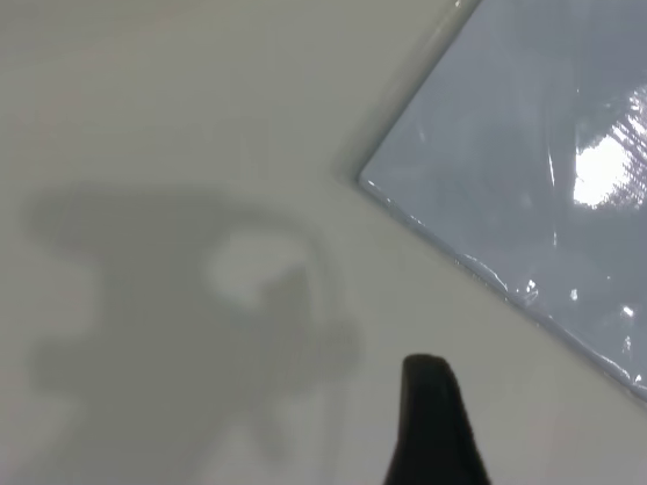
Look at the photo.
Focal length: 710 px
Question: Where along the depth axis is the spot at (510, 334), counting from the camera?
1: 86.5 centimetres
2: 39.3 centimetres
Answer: 2

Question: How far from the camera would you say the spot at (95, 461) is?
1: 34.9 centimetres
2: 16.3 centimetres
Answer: 1

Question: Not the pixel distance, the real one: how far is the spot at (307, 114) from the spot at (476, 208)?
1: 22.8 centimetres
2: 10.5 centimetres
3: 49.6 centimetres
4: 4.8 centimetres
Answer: 2

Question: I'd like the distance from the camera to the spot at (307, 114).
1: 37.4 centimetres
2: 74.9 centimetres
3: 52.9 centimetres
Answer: 1

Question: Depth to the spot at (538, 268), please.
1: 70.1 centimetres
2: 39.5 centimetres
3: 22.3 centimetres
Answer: 2

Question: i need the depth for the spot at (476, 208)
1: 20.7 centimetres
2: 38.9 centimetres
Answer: 2

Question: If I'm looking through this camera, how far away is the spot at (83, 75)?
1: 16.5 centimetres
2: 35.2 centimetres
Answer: 2

